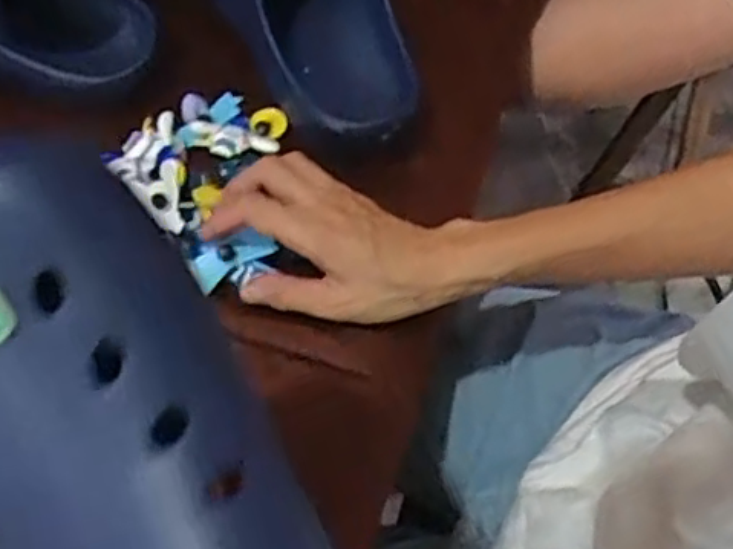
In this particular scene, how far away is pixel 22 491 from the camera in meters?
0.244

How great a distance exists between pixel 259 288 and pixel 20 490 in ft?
0.894

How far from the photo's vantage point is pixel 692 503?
0.999 ft

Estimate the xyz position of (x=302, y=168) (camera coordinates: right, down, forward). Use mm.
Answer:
(-38, -64, 518)

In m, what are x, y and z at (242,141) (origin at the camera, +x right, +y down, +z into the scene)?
(-0.082, -0.088, 0.573)

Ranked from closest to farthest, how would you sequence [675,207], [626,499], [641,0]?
[626,499], [675,207], [641,0]

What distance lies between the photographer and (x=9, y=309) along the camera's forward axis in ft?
0.752

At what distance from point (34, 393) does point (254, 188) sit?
0.943ft

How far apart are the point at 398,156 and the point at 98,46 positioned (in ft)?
0.737

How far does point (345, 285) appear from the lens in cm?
49.0

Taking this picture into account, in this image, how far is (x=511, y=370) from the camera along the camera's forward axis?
2.025 ft

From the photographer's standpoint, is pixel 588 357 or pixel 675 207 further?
pixel 588 357

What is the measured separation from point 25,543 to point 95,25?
42.9 cm

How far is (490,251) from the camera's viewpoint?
1.603 ft

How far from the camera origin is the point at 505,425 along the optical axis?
0.606 metres

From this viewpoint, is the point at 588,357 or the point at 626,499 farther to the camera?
the point at 588,357

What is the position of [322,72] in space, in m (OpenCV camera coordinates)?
(-0.032, -0.146, 0.623)

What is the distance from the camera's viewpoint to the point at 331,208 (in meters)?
0.497

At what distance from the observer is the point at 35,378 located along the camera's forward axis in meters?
0.234

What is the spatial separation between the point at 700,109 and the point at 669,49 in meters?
0.594

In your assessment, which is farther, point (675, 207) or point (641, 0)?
point (641, 0)

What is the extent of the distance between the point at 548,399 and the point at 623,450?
0.352 feet

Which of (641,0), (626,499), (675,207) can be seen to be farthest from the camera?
(641,0)
